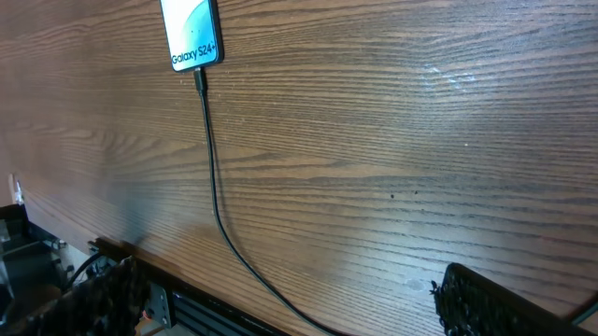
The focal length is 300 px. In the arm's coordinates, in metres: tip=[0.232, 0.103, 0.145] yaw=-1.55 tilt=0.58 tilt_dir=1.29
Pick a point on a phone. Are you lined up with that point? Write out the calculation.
Phone: pixel (192, 24)
Spot straight below the gripper: (409, 167)
Offset right in the image ~ -0.216 m
Offset up in the image ~ 0.117 m
Image right, in the arm's axes = (cos(yaw), sin(yaw)) = (cos(-1.55), sin(-1.55)) = (0.021, -1.000)
Image up, in the arm's axes = (-sin(yaw), cos(yaw)) = (1.000, 0.021)
Move = offset right * image right + offset up * image up = -0.216 * (0.021, -1.000) + 0.117 * (1.000, 0.021) = (0.112, 0.218) m
Target = tip + move = (0.232, 0.103) + (0.112, 0.218) = (0.344, 0.321) m
Length of the move = sqrt(0.112**2 + 0.218**2) = 0.245 m
Lined up (within 0.02 m)? 0.245 >= 0.02, so no
